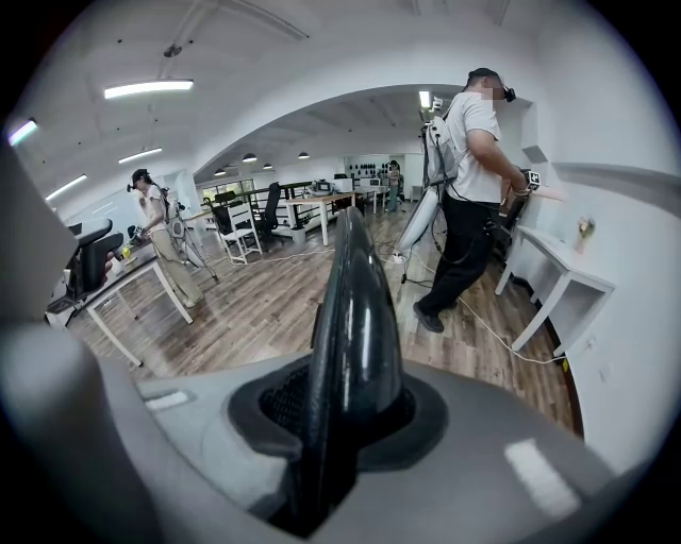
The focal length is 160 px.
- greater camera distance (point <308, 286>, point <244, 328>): point <308, 286>
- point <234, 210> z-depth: 6.2 feet
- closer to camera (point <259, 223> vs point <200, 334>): point <200, 334>
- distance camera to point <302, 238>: 9.3 feet
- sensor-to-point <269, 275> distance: 6.3 feet
